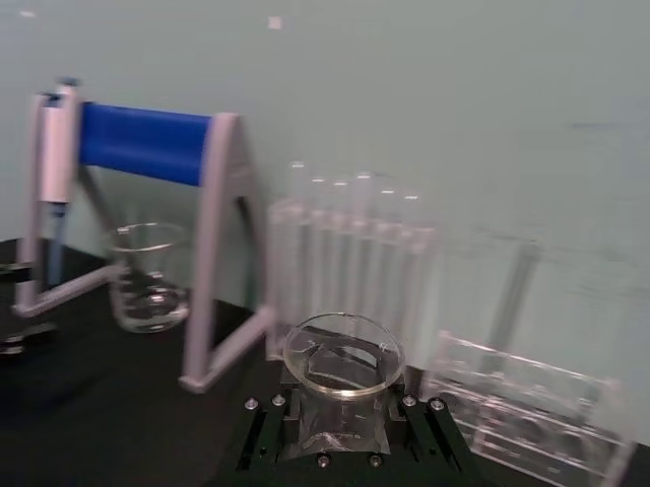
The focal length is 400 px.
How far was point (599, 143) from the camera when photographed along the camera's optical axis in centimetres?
31.5

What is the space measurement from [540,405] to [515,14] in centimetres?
35.7

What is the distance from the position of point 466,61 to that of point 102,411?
0.460 m

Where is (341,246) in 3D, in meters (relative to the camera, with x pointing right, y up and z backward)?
(0.021, -0.002, -0.439)

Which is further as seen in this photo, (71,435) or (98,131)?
(98,131)

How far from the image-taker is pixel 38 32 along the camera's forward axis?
0.566 metres

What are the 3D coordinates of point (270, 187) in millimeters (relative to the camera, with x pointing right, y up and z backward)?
(-61, 67, -474)

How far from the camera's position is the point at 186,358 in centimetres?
45.1

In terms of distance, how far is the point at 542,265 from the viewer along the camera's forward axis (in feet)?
1.201

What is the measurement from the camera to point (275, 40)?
16.12 inches

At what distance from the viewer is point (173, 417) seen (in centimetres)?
37.6

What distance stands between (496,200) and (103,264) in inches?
23.56

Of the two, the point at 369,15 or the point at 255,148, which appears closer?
the point at 369,15

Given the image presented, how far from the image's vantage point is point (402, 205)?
14.17 inches

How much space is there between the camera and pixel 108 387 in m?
0.406

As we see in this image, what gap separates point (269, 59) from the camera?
420mm

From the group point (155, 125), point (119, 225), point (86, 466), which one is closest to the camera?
point (86, 466)

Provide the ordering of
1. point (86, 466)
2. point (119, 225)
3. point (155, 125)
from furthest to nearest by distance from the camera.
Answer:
point (119, 225)
point (155, 125)
point (86, 466)

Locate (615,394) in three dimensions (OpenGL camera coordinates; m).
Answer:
(0.273, -0.140, -0.369)

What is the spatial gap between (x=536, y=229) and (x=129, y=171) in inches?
16.11

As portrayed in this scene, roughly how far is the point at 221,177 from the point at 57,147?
208mm

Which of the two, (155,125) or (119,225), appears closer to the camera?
(155,125)

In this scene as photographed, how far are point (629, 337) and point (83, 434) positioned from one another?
1.621 ft
